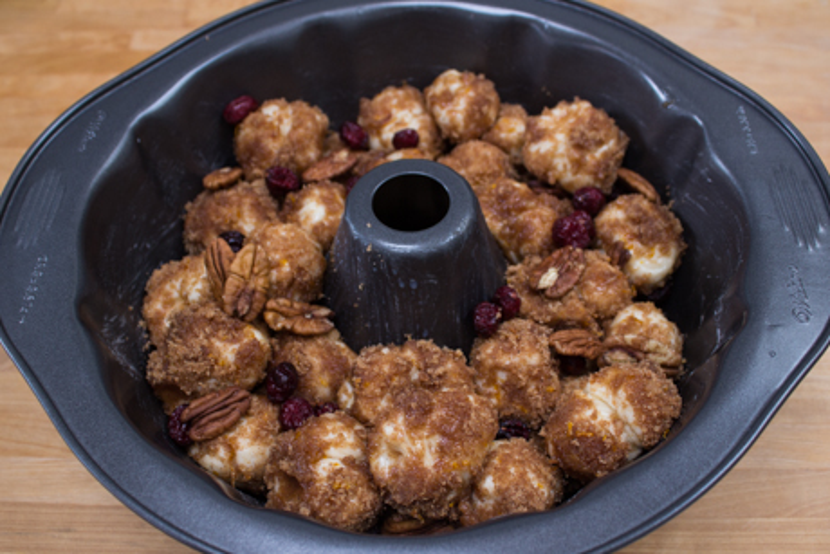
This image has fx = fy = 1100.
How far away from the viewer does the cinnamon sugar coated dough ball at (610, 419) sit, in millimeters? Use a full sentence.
Along the camera's viewing axis, the cinnamon sugar coated dough ball at (610, 419) is 396 millimeters out.
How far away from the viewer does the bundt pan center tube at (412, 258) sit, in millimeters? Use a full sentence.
Along the camera's viewing axis, the bundt pan center tube at (412, 258) is 416 millimeters out.
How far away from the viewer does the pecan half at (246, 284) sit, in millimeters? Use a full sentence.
Along the camera's viewing axis, the pecan half at (246, 284) is 426 millimeters out.
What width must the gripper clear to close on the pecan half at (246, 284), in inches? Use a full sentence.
The pecan half at (246, 284) is approximately 0.6 inches in width.
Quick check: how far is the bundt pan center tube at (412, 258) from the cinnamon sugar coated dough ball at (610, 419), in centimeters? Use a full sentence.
The vector from the bundt pan center tube at (412, 258) to the cinnamon sugar coated dough ball at (610, 419) has a length of 9.5 centimeters.
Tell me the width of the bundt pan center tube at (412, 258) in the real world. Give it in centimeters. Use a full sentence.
The estimated width of the bundt pan center tube at (412, 258) is 6.8 centimeters.
